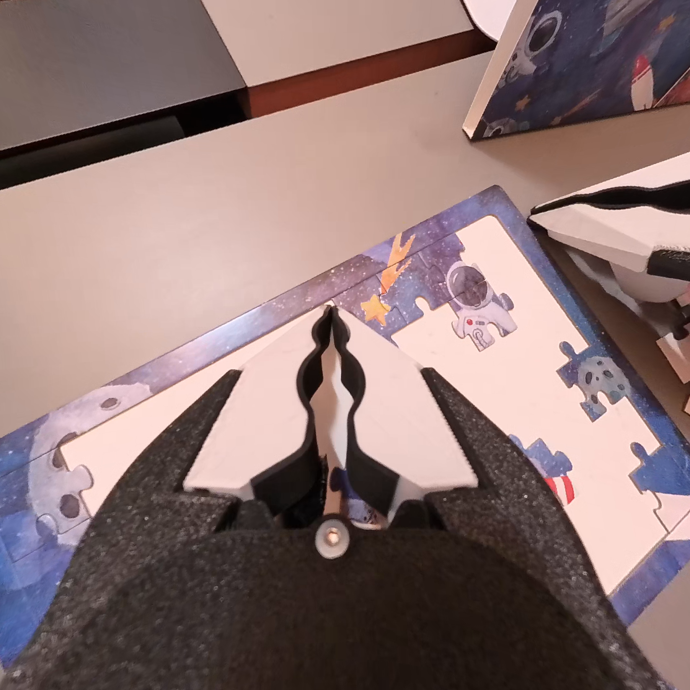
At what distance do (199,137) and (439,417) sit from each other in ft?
0.609

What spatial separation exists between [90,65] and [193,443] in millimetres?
221

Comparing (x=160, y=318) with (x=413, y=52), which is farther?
(x=413, y=52)

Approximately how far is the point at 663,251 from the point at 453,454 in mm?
138

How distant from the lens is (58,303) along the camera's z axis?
13.5 centimetres

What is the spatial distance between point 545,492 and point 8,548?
183 millimetres

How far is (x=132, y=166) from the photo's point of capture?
0.153 meters

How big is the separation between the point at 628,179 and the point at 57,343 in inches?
10.79

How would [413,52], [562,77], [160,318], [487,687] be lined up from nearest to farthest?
[487,687] < [160,318] < [562,77] < [413,52]

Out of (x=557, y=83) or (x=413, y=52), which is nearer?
(x=557, y=83)

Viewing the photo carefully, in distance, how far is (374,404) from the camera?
83 mm

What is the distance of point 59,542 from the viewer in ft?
0.389

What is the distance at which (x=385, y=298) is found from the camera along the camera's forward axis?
0.162m

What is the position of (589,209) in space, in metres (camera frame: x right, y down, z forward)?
(0.121, -0.067, 0.154)

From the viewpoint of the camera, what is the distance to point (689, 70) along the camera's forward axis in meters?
0.201

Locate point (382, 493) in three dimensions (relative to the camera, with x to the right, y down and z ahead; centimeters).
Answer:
(0.9, 3.4, 7.2)

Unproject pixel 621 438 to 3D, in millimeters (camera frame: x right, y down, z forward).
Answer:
(145, 49, 167)

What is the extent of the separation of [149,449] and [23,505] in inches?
4.04

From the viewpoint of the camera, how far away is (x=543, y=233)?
18.6 centimetres

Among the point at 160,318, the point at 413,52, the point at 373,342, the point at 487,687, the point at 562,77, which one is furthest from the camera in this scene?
the point at 413,52

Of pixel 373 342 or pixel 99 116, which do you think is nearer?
pixel 373 342

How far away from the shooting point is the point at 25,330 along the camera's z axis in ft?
0.429

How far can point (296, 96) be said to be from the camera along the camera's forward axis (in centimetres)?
18.3
